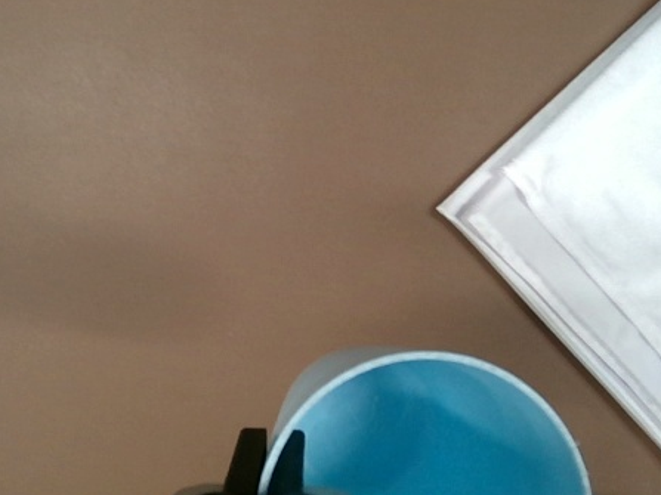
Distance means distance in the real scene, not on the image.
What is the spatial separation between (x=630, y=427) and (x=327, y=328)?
0.225 m

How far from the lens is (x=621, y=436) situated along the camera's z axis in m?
0.392

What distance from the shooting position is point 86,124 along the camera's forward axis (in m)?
0.335

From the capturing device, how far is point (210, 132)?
341 mm

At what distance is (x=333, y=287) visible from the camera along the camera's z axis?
36.1cm

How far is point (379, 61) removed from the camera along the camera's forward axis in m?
0.344

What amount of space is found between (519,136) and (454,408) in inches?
8.52

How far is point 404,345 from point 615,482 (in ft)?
0.608

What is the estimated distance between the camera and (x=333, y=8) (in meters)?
0.338

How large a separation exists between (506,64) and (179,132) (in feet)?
0.661

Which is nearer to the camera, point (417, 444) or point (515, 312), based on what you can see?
point (417, 444)

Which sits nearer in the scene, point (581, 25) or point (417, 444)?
point (417, 444)

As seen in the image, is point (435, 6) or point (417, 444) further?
point (435, 6)

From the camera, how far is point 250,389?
0.367m

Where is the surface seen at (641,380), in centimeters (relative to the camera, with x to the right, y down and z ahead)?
(20.6, 8.9, 38.5)

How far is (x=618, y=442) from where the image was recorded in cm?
39.8

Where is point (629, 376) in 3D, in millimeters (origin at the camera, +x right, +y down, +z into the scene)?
(197, 85, 382)

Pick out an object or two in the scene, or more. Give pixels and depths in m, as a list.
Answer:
- blue cup [436, 478]: 0.199 m
